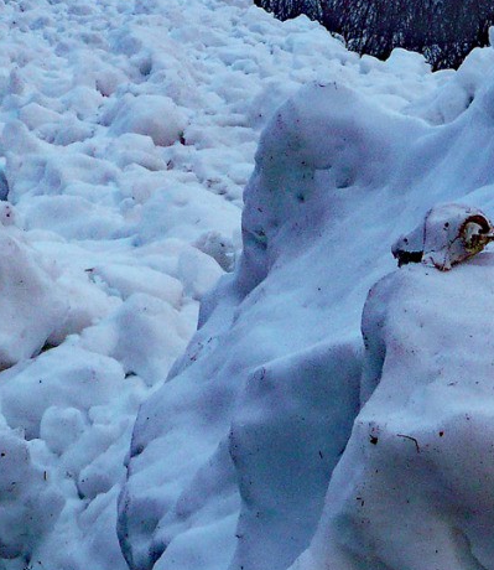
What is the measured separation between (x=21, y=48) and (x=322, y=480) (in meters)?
5.53

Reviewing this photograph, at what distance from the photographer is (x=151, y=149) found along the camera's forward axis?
448 cm

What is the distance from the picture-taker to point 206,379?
1.88m

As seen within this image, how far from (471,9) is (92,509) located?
19.7 feet

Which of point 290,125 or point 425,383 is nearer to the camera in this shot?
point 425,383

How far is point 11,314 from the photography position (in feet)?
9.47

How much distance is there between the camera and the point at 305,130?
201 centimetres

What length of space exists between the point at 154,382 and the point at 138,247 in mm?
1026

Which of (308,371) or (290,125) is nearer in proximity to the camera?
(308,371)

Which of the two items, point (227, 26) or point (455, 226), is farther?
point (227, 26)

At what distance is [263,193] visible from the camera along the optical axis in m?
2.12

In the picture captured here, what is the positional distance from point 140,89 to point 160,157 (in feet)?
3.10

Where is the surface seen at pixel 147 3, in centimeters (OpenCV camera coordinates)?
(-71, -200, 764)

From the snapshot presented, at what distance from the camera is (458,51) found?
662cm

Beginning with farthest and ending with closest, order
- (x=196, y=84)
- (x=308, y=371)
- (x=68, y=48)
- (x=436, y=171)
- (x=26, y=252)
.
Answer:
1. (x=68, y=48)
2. (x=196, y=84)
3. (x=26, y=252)
4. (x=436, y=171)
5. (x=308, y=371)

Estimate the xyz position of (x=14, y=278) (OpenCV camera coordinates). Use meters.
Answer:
(-0.65, -0.02, 2.92)

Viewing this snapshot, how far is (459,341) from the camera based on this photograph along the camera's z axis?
1116mm

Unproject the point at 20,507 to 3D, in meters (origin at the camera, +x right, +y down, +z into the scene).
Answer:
(-0.48, 0.47, 2.21)

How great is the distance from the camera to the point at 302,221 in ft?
6.70

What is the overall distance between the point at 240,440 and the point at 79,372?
1330mm

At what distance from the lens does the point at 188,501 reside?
1604mm

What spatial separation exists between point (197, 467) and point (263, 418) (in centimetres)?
33

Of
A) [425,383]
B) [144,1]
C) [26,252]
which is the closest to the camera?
[425,383]
